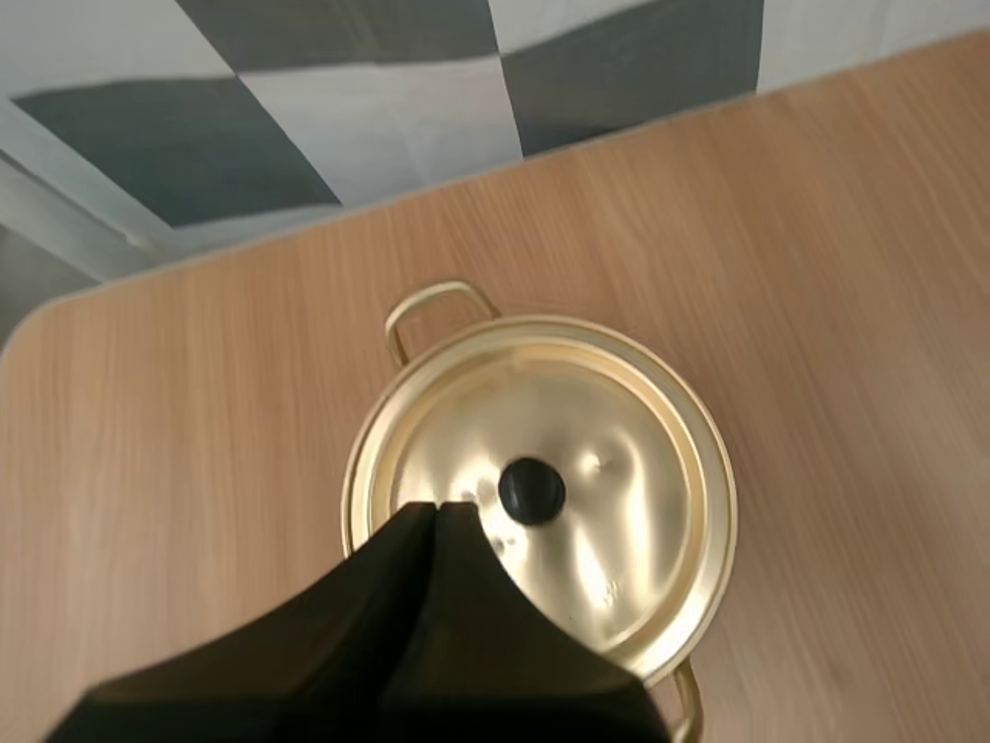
The black knob @ (531, 486) measures 3 cm across.
A string stretched from the lid @ (634, 502) to the black knob @ (531, 486) would measure 5 cm.
